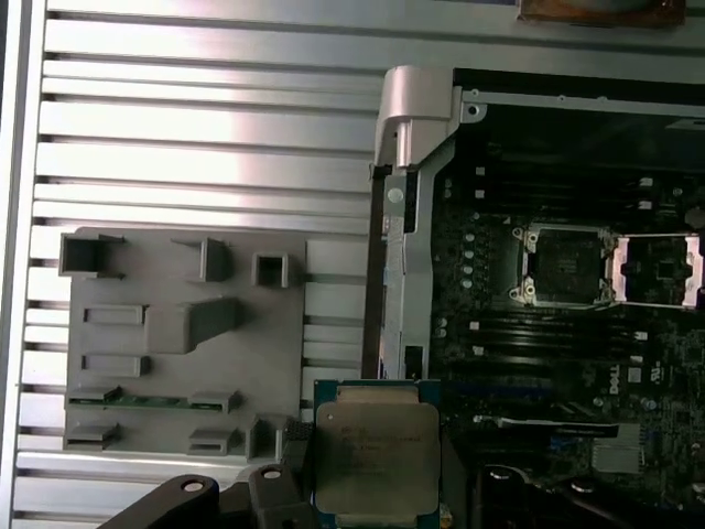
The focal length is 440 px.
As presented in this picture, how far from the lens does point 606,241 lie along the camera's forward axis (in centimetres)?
38.9

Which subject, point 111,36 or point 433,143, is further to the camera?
point 111,36

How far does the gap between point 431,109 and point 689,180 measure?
0.994 ft

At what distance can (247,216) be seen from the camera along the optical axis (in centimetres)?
41.6

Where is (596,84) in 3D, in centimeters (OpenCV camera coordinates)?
(14.0, -10.5, 24.7)

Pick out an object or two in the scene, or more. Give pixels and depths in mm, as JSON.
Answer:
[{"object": "cpu", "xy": [378, 454], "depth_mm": 149}, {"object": "grey plastic fixture", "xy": [182, 341], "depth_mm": 267}]

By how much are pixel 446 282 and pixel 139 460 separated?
0.332m

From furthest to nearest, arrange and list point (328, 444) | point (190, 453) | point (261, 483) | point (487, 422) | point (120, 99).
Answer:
1. point (120, 99)
2. point (190, 453)
3. point (487, 422)
4. point (328, 444)
5. point (261, 483)

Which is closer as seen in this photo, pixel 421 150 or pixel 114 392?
pixel 421 150

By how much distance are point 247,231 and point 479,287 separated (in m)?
0.220

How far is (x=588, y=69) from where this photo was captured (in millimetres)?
421

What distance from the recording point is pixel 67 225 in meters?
0.417

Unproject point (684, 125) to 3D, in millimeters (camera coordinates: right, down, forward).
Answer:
(204, -88, 264)

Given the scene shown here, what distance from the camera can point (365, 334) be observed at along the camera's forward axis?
15.64 inches

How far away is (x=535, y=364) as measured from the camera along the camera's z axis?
0.391m

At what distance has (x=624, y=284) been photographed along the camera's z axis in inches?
14.97

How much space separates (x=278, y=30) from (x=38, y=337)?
0.375 metres

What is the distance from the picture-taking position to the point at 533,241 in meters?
0.392
